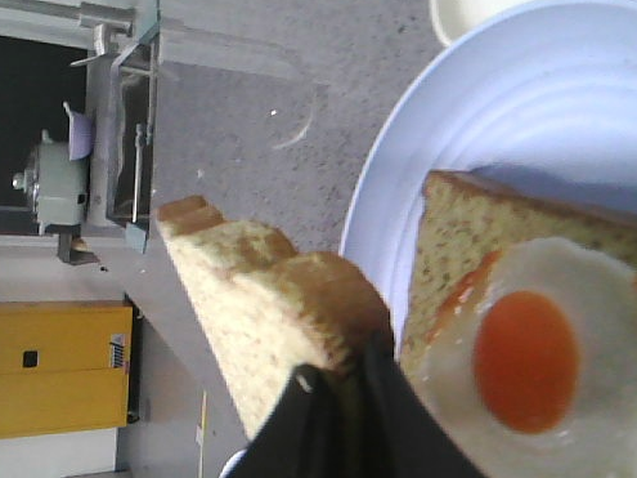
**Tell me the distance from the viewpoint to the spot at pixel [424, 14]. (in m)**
Close to 0.283 m.

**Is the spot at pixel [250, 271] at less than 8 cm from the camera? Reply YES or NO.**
NO

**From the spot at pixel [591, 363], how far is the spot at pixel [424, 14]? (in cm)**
I'd say 18.6 cm.

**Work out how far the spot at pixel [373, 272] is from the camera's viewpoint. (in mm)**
Around 288 mm.

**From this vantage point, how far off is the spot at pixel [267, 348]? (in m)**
Around 0.124 m.

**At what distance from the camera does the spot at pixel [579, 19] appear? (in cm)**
Estimated at 17.0 cm.

